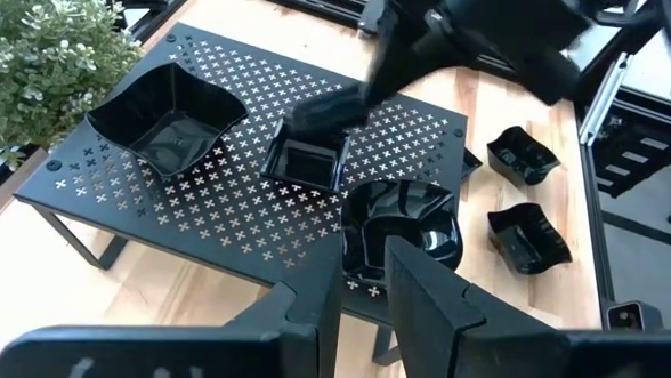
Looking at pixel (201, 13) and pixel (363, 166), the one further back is pixel (201, 13).
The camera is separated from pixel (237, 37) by 62 centimeters.
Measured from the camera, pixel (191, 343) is 3 centimeters away.
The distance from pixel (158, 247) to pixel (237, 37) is 47 centimeters.
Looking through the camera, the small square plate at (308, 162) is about 30 centimeters away.
